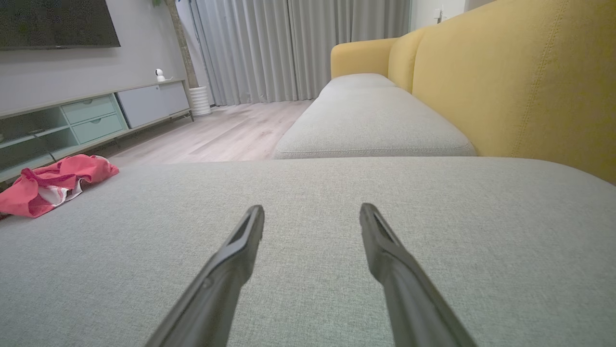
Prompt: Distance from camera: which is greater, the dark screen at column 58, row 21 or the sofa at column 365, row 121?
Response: Farther: the dark screen

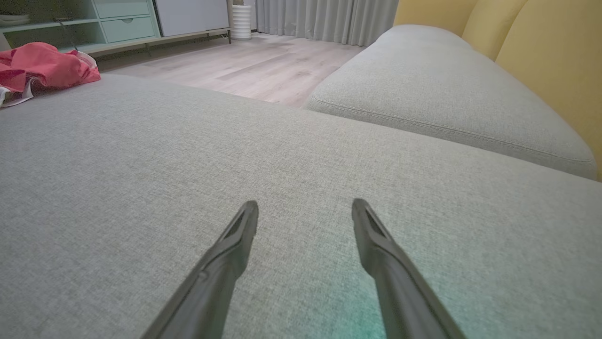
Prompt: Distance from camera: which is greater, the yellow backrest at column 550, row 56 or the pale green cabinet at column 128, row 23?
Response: Farther: the pale green cabinet

